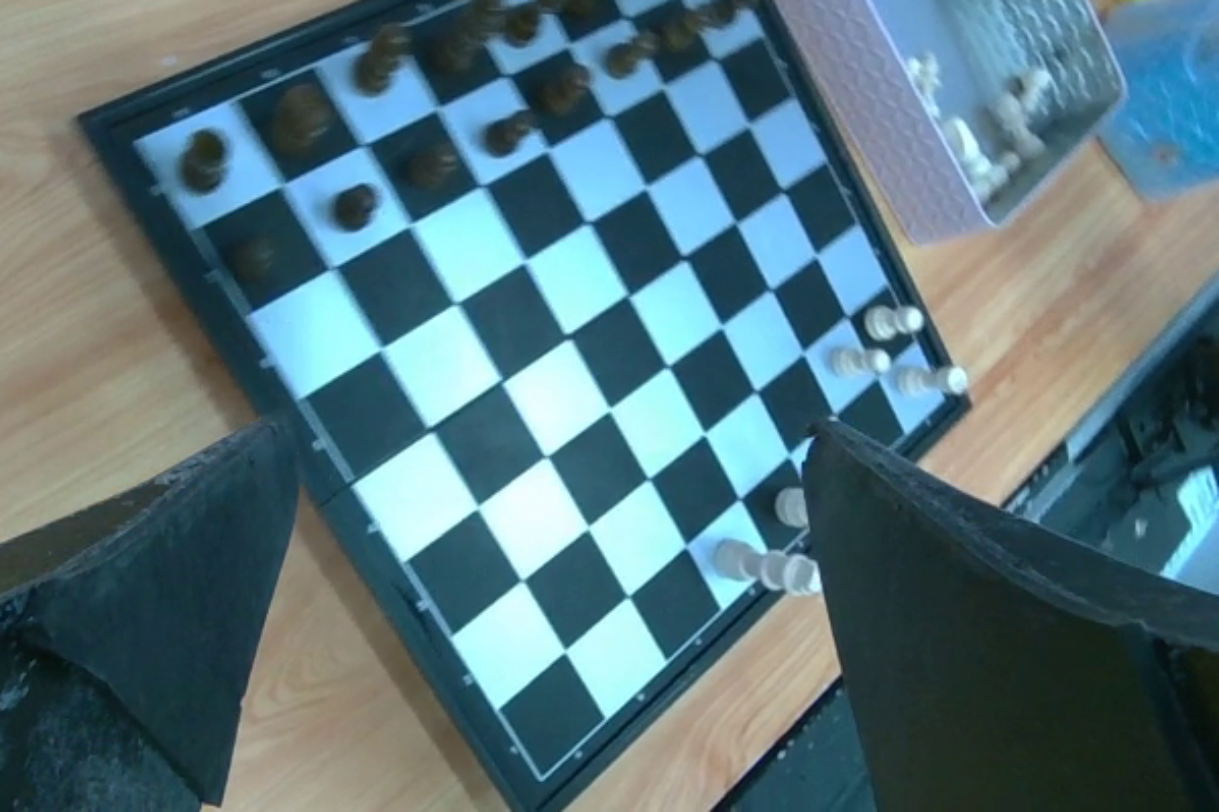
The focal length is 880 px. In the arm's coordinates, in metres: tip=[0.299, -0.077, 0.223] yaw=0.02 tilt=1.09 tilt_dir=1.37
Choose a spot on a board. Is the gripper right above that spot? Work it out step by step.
Board: at (534, 353)
Spot straight below the gripper: (337, 450)
Gap right in the image ≈ 0.079 m
Gap up in the image ≈ 0.042 m
Image right, in the arm's axes = (cos(yaw), sin(yaw)) = (cos(0.02), sin(0.02)) = (1.000, 0.020)
Image up, in the arm's axes = (-sin(yaw), cos(yaw)) = (-0.020, 1.000)
Move = gap right * image right + gap up * image up = 0.079 * (1.000, 0.020) + 0.042 * (-0.020, 1.000) = (0.078, 0.044) m
Target = tip + move = (0.299, -0.077) + (0.078, 0.044) = (0.377, -0.033) m
Length of the move = sqrt(0.078^2 + 0.044^2) = 0.090 m
Lined up (within 0.02 m)? 0.090 >= 0.02, so no
